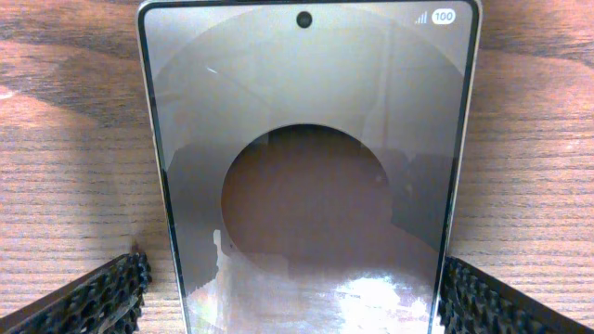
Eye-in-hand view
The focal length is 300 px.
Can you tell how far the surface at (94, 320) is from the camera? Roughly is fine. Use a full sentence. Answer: The camera sees the surface at (94, 320) at a depth of 72 mm.
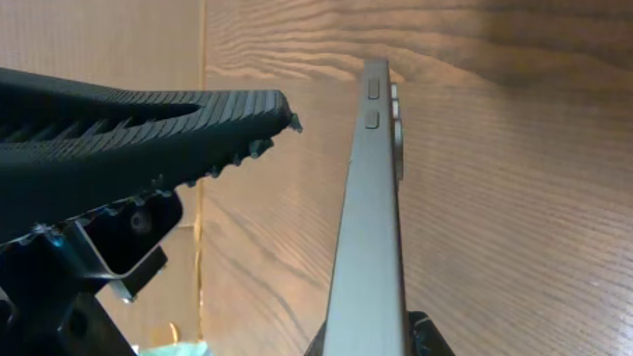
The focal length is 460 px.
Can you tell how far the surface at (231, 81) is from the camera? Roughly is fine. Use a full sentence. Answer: The camera sees the surface at (231, 81) at a depth of 609 mm.
